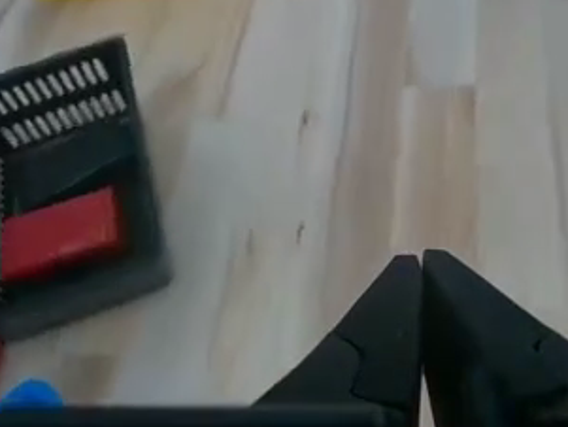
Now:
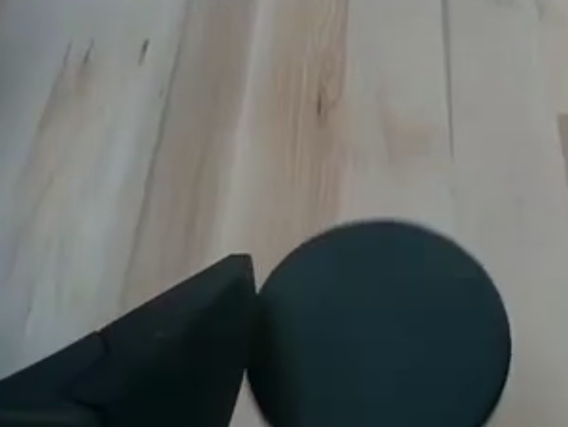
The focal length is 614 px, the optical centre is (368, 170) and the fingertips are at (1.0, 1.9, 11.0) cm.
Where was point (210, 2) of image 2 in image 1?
[353, 187]
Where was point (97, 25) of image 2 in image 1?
[257, 206]
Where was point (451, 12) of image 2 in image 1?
out of view
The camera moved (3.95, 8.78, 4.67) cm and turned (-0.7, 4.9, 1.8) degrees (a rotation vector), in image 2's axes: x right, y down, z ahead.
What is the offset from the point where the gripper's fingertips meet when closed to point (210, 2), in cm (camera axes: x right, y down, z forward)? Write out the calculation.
Match in image 1: (353, 187)
Lens distortion: small
Without the rotation = (353, 187) rotated by (0.7, -4.9, -1.8) degrees = (301, 181)
Disparity in y = 181 − 2 = 179 px
Pixels from centre = 181 − 170 = 11 px
Depth = (focal length × move down − pixels from centre × move ahead) / disparity = (614 × 8.78 − 11 × 4.67) / 179 = (5390.92 − 51.37) / 179 = 5339.55 / 179 = 29.8 cm
Right of the camera = (x − centre x) × depth / focal length = (210 − 368) × 29.8 / 614 = -7.7 cm
Down from the camera = (y − centre y) × depth / focal length = (2 − 170) × 29.8 / 614 = -8.2 cm
Offset = (right, down, depth) − fingertips = (-7.7, -8.2, 29.8) − (1.0, 1.9, 11.0) = (-8.7, -10.1, 18.8) cm
Would the fingertips close on that exact spot? no
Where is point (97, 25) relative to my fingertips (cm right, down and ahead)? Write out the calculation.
Match in image 1: (257, 206)
Lens distortion: small
Without the rotation = (257, 206) rotated by (0.7, -4.9, -1.8) degrees = (203, 203)
Disparity in y = 203 − 25 = 178 px
Pixels from centre = 203 − 170 = 33 px
Depth = (focal length × move down − pixels from centre × move ahead) / disparity = (614 × 8.78 − 33 × 4.67) / 178 = (5390.92 − 154.11) / 178 = 5236.81 / 178 = 29.4 cm
Right of the camera = (x − centre x) × depth / focal length = (97 − 368) × 29.4 / 614 = -13.0 cm
Down from the camera = (y − centre y) × depth / focal length = (25 − 170) × 29.4 / 614 = -6.9 cm
Offset = (right, down, depth) − fingertips = (-13.0, -6.9, 29.4) − (1.0, 1.9, 11.0) = (-14.0, -8.8, 18.4) cm
Would the fingertips close on that exact spot? no
